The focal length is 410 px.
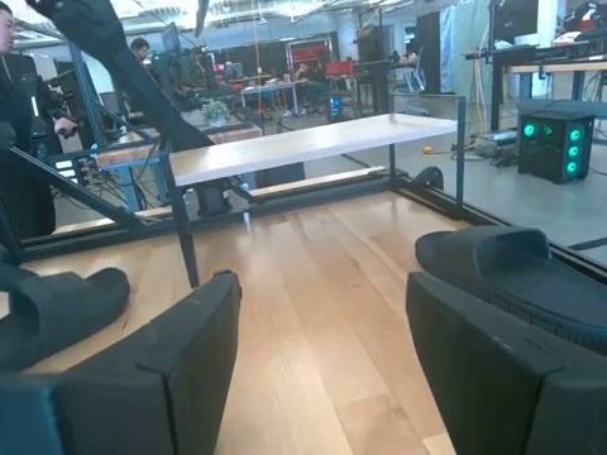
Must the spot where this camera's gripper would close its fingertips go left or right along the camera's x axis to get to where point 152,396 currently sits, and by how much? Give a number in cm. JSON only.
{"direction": "left", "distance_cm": 2.6}

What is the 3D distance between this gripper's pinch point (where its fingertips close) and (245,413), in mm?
255

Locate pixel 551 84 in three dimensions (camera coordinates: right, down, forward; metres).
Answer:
(2.050, -1.186, 3.442)

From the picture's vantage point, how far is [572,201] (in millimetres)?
2706

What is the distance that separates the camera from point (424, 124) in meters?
0.587

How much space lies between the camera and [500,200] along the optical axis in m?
2.861

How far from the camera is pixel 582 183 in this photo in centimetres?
296.3

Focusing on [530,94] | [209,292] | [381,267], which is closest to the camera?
[209,292]

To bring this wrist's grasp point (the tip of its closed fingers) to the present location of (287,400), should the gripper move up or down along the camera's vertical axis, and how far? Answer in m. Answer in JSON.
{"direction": "down", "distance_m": 0.121}

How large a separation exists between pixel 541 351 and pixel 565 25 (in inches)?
170.80

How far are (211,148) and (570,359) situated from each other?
0.640 m

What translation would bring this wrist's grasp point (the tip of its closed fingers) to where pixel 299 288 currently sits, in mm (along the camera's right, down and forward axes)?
(-12, 55, 385)

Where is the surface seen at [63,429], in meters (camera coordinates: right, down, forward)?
(-0.021, 0.017, 0.035)

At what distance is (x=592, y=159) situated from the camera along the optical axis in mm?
3146

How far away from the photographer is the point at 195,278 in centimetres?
53.0

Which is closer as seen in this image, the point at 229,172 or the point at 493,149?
the point at 229,172

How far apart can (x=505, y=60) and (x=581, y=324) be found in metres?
3.965

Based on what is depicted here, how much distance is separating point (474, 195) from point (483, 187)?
181 millimetres

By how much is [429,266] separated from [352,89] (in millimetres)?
3946

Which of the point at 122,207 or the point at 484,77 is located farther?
the point at 484,77

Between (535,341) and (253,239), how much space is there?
0.602 m

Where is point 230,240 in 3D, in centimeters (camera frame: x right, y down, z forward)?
(-11.8, 2.1, 66.6)

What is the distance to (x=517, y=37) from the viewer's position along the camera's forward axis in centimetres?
364.3

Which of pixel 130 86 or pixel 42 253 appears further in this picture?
pixel 42 253

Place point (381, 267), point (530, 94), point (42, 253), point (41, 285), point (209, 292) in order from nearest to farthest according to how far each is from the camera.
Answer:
point (209, 292)
point (41, 285)
point (381, 267)
point (42, 253)
point (530, 94)

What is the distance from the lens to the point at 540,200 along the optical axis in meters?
2.773

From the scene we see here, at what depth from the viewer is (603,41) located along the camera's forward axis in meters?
3.042
